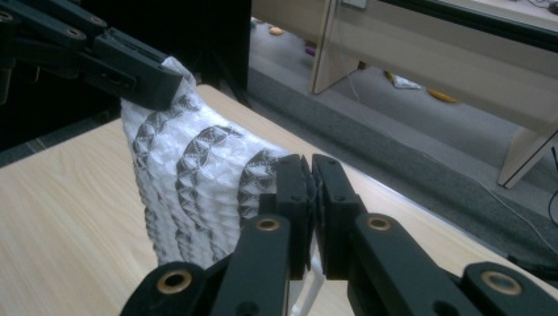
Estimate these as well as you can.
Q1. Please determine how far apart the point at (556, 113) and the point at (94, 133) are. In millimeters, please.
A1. 1624 millimetres

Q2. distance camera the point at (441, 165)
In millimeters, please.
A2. 1495 millimetres

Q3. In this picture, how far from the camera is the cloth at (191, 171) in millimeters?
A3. 125 millimetres

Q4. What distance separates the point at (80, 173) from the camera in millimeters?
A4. 470 millimetres

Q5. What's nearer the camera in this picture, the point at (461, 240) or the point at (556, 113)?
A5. the point at (461, 240)

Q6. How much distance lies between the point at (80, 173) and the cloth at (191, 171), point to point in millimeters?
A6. 450 millimetres

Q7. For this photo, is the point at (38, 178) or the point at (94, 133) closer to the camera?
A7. the point at (38, 178)

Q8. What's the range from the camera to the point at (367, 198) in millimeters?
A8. 487 millimetres

